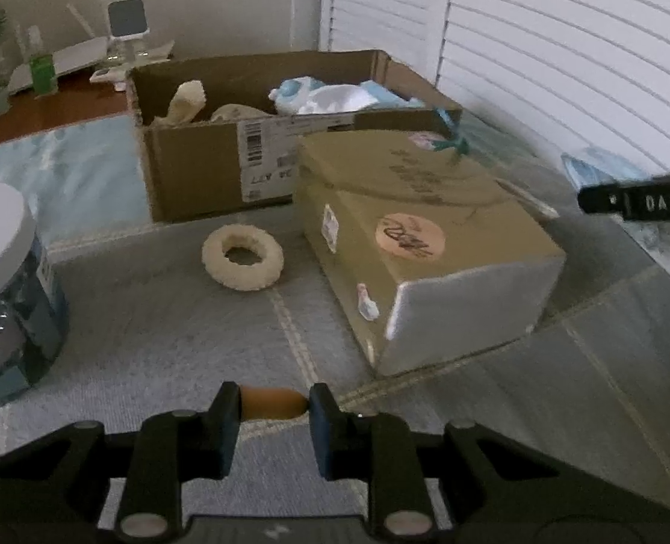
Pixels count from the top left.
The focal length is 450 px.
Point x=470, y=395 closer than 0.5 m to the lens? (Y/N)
Y
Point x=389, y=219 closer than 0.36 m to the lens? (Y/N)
Y
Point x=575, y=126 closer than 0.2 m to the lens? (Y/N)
N
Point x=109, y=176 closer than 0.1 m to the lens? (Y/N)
N
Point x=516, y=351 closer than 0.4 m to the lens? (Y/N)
Y
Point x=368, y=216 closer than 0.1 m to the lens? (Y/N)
N
